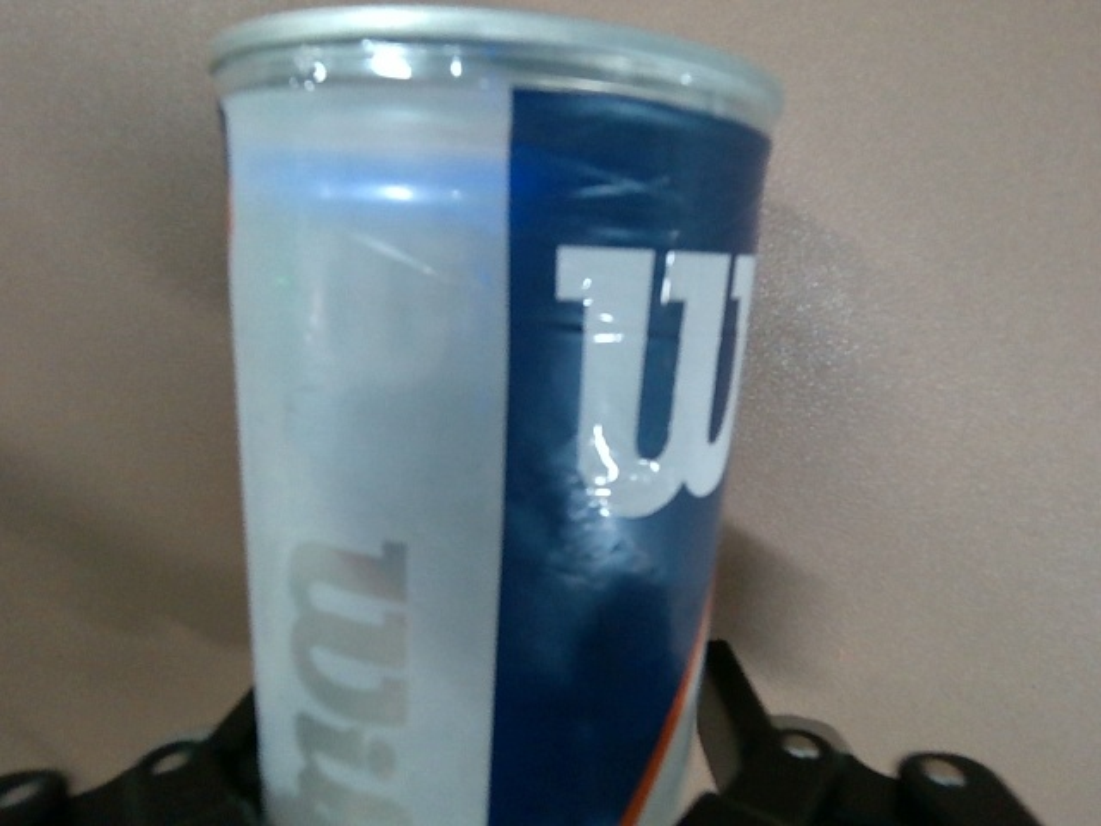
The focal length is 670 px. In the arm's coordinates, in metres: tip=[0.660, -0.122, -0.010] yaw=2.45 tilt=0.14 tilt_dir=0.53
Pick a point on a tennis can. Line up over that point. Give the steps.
Tennis can: at (499, 431)
Going straight down, the gripper lands at: (510, 658)
Gap right in the picture ≈ 0.006 m
Gap up in the picture ≈ 0.075 m
Picture right, in the arm's axes = (cos(yaw), sin(yaw)) = (cos(2.45), sin(2.45)) = (-0.770, 0.638)
Picture up, in the arm's axes = (-sin(yaw), cos(yaw)) = (-0.638, -0.770)
Move = gap right * picture right + gap up * picture up = 0.006 * (-0.770, 0.638) + 0.075 * (-0.638, -0.770) = (-0.052, -0.054) m
Goal = tip + move = (0.660, -0.122) + (-0.052, -0.054) = (0.608, -0.176) m
Distance to move = sqrt((-0.052)^2 + (-0.054)^2) = 0.075 m
Already lined up (within 0.02 m)? 0.075 >= 0.02, so no
